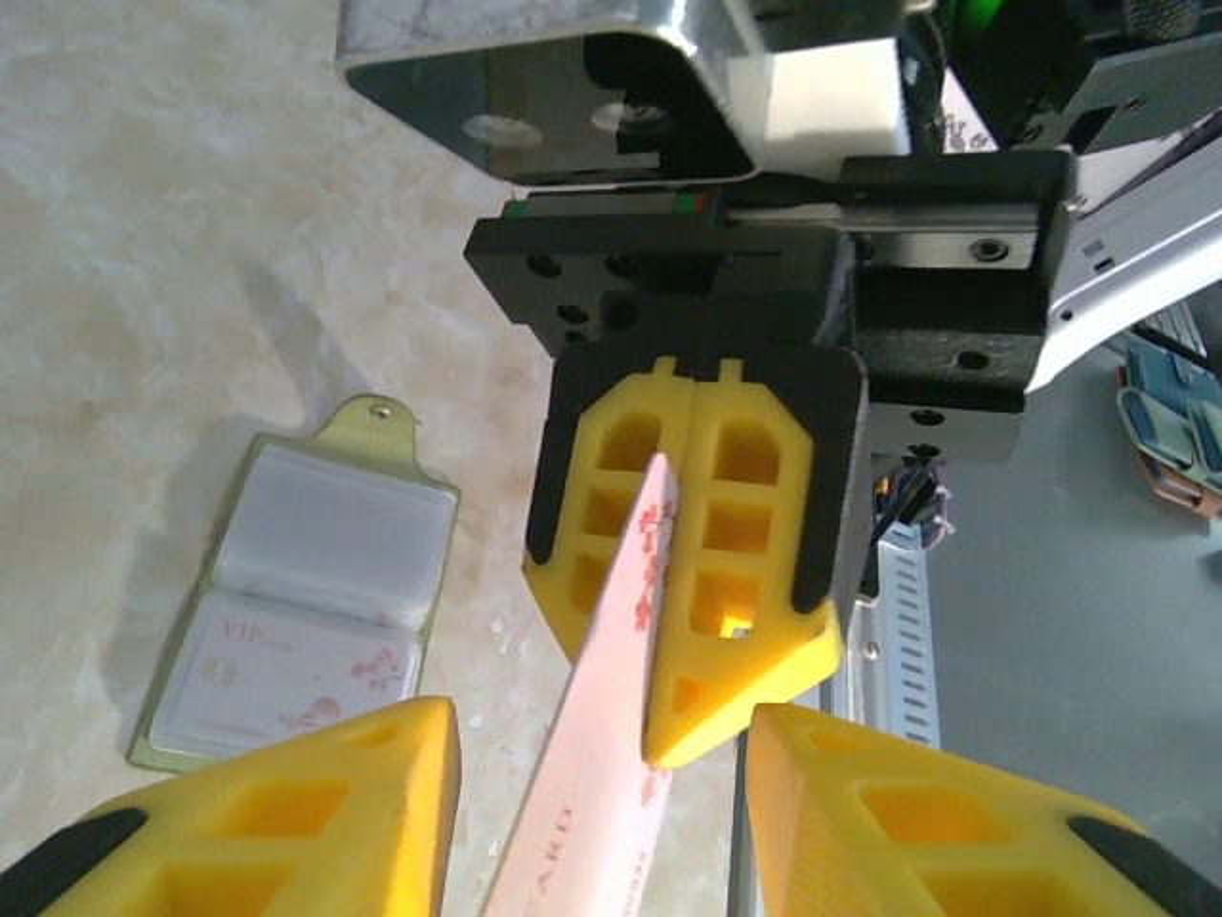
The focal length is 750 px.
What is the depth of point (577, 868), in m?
0.10
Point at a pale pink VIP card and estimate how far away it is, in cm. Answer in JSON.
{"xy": [579, 851], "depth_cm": 10.5}
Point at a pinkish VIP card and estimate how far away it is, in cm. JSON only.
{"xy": [264, 673], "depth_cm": 31.8}
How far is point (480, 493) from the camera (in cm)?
41.0
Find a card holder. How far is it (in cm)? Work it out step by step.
Pixel: (298, 635)
Endpoints: (204, 561), (426, 639)
Span in the image = sqrt((426 - 204)^2 + (639 - 561)^2) = 235 px
True span ≈ 10.4 cm
Distance = focal length * true span / span in the image = 750 * 10.4 / 235 = 33.2 cm
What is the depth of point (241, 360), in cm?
38.9
